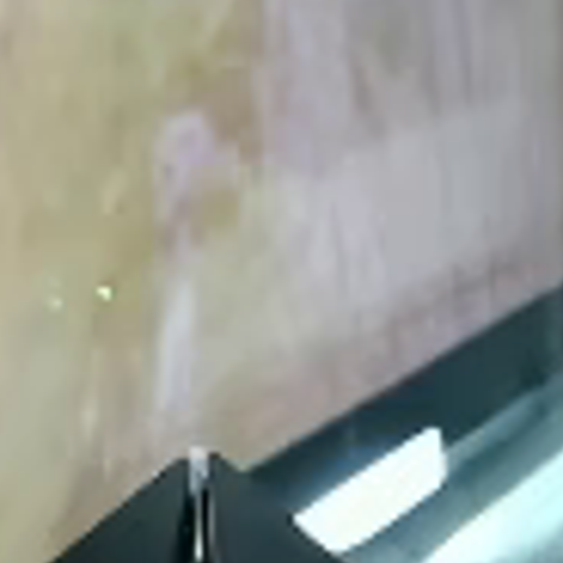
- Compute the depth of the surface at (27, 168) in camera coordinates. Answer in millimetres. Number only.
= 400
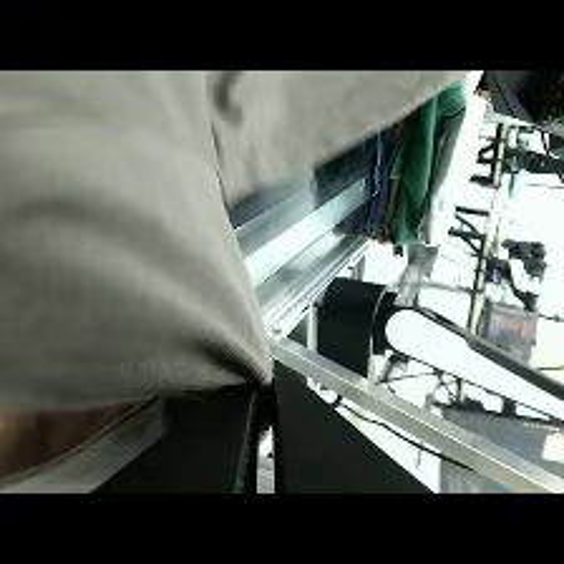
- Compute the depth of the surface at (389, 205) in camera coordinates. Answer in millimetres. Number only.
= 948
